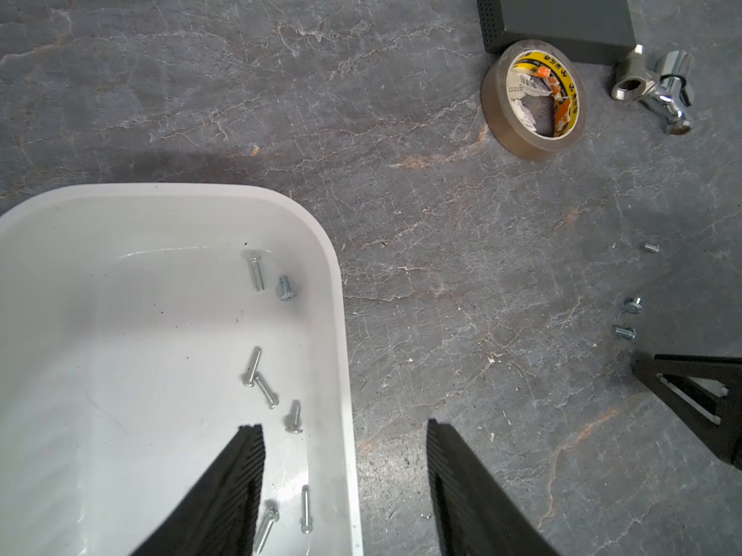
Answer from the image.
> How far forward of the tool tip is the black box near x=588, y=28, along the tool axis in cm?
29
> What is the distance that the fingertips are from the brown tape roll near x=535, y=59 in cm?
35
> Along the gripper's own up/down axis, how far is the black box from the gripper's pointing line in cm? Positive means down.
-15
> If the gripper were to line up with the slim screw near x=294, y=429, would it shift left or right?
left
> Please say whether the black box lies to the right of the robot's hand. (yes/no)
Yes.
